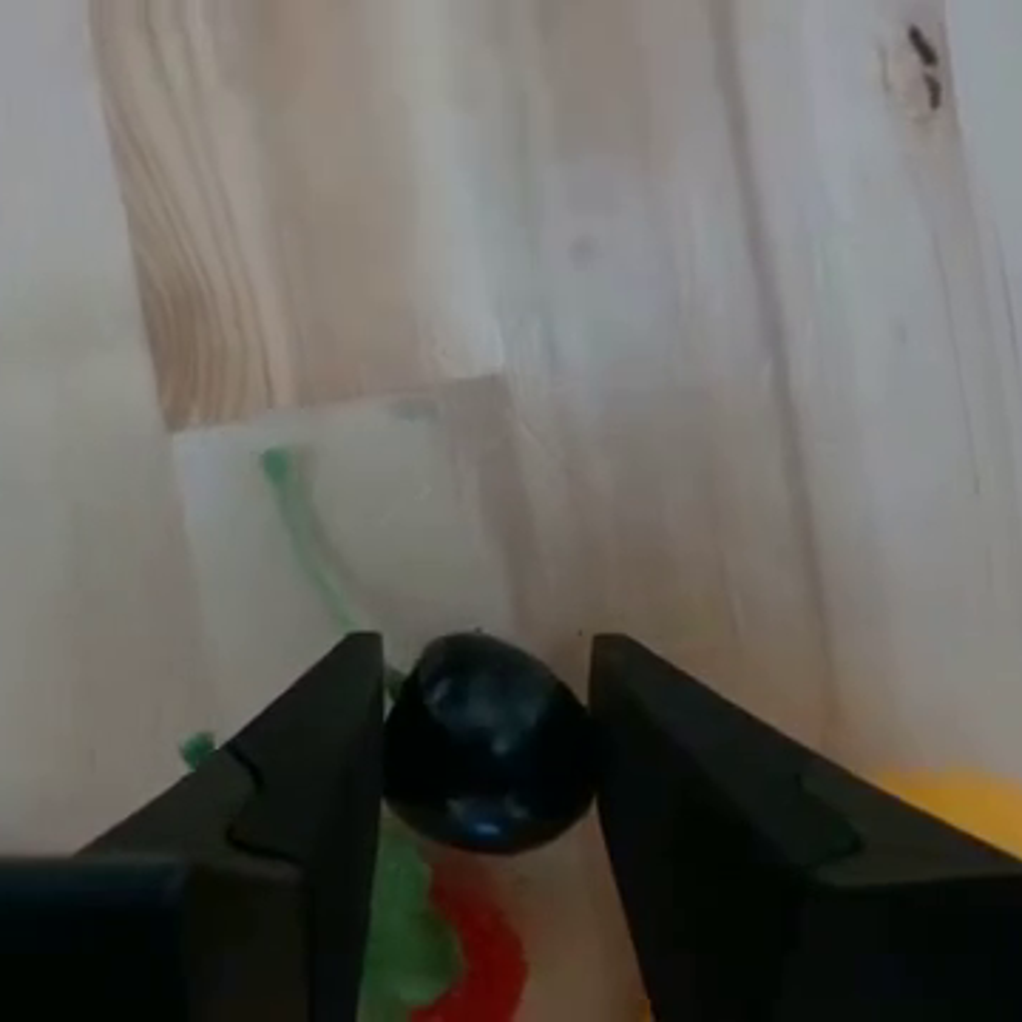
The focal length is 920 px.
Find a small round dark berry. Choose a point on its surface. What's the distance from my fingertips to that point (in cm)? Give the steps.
Where the fingertips would meet: pixel (493, 669), depth ≈ 10.9 cm
Small round dark berry: pixel (484, 745), depth ≈ 9.7 cm
Forward = object depth − fingertip depth = 9.7 − 10.9 = -1.2 cm
Right of the fingertips ≈ -0.2 cm
Down from the fingertips ≈ 0.6 cm
Distance = √(forward² + right² + down²) = √((-1.2)² + (-0.2)² + 0.6²) = 1.4 cm
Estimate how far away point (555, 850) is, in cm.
11.6
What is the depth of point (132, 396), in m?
0.114
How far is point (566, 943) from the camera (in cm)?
11.7
